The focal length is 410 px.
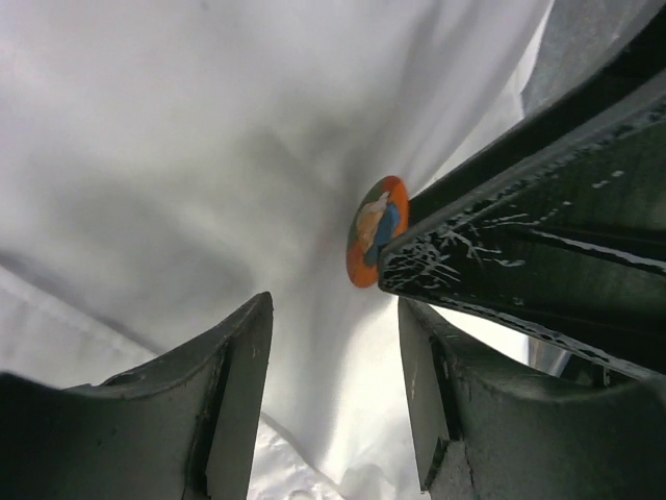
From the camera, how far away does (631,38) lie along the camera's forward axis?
106 millimetres

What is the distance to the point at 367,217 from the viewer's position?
0.15m

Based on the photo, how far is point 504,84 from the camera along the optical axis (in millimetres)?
191

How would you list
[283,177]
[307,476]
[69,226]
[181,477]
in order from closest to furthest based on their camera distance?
[181,477], [69,226], [283,177], [307,476]

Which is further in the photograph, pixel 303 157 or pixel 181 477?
pixel 303 157

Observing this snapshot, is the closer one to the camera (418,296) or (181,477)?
(181,477)

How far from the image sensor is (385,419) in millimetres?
187

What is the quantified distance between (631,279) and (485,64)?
0.436 ft

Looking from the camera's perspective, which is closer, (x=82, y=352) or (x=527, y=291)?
(x=527, y=291)

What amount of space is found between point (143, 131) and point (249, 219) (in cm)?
4.3

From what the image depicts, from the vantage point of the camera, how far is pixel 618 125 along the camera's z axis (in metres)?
0.08

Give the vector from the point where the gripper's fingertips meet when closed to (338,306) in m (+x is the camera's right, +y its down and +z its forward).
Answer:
(0.002, 0.004, 0.021)

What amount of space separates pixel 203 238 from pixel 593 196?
11.3 cm

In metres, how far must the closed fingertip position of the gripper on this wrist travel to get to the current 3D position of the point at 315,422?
0.06

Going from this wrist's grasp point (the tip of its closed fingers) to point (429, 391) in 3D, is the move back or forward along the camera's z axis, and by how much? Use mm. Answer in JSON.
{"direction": "back", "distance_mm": 49}

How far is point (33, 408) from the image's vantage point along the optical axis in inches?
1.48

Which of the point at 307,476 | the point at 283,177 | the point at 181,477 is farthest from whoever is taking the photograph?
the point at 307,476

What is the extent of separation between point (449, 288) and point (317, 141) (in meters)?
0.08

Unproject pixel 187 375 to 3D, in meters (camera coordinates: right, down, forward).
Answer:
(-0.029, 0.024, 0.078)

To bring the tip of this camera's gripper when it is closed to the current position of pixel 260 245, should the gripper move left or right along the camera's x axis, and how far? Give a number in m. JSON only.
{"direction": "left", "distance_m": 0.027}

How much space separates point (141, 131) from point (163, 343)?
68 millimetres

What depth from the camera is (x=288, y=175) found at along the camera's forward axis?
15.0 cm

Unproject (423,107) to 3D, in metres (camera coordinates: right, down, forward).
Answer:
(0.036, -0.062, 0.173)

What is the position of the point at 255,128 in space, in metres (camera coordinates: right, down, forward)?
(-0.029, -0.043, 0.140)

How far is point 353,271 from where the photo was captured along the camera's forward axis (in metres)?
0.16

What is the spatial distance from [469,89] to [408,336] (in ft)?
0.39

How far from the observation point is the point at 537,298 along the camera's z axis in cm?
9.6
